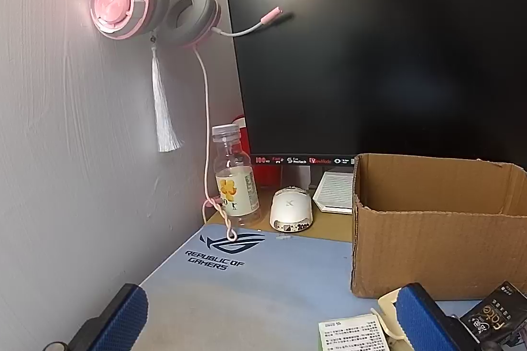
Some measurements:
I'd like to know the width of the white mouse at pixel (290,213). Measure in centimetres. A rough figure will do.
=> It measures about 6 centimetres.
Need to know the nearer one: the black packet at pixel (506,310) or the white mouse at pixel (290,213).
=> Closer: the black packet
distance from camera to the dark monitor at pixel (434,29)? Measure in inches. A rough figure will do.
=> That's 10 inches.
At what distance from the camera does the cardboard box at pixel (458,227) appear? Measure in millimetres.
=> The camera is 212 millimetres from the cardboard box at pixel (458,227).
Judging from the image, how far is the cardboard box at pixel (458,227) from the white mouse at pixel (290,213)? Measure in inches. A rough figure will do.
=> My estimate is 10 inches.
